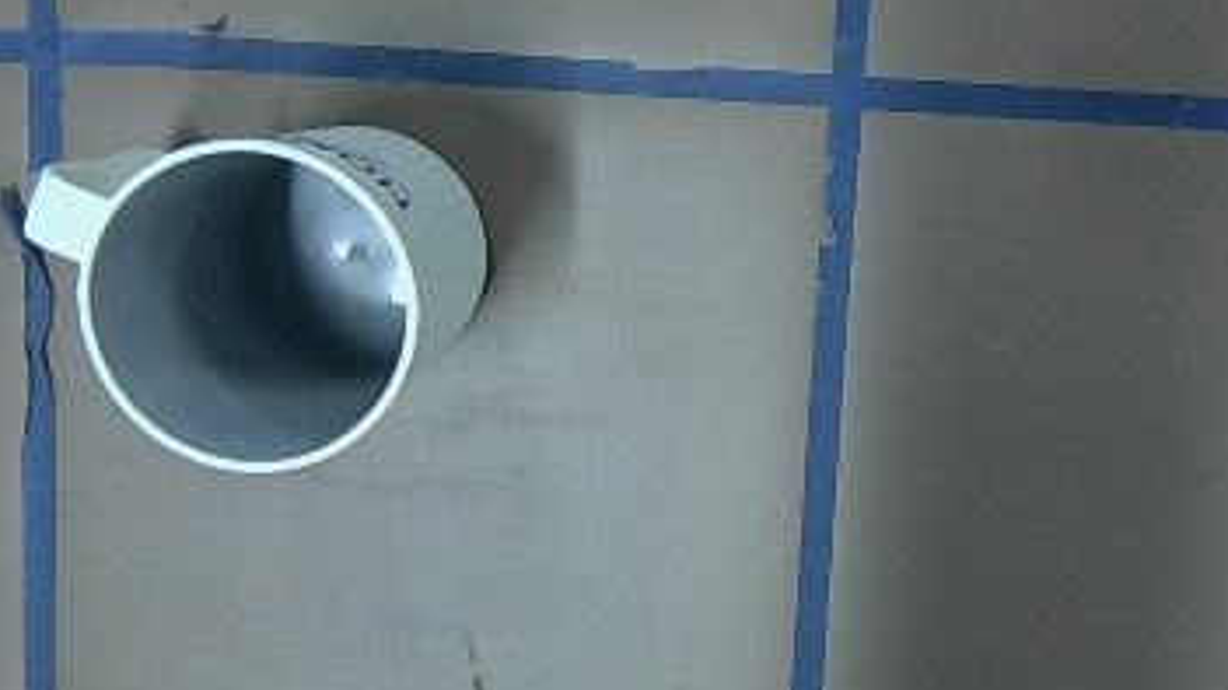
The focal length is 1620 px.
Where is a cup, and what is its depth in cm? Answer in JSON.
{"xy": [264, 288], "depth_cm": 49.1}
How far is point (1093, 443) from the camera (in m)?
0.497
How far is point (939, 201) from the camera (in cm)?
48.7
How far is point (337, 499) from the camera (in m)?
0.502
